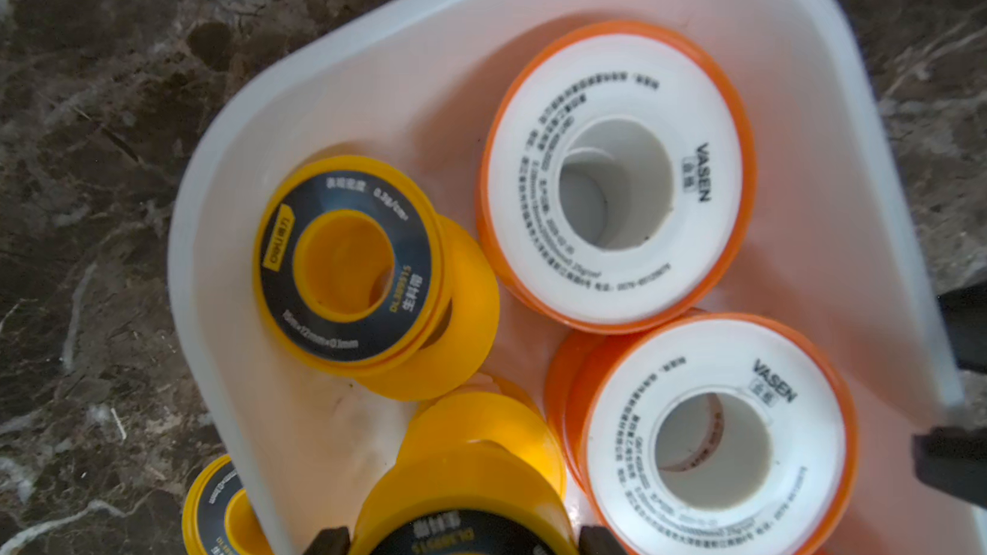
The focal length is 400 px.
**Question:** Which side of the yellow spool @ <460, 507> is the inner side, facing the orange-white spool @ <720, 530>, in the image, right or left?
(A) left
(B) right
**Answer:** (B) right

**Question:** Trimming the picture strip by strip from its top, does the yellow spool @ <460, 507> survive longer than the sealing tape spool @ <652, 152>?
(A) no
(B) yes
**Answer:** (B) yes

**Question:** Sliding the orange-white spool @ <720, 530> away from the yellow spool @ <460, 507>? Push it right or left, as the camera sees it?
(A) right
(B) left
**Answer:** (A) right

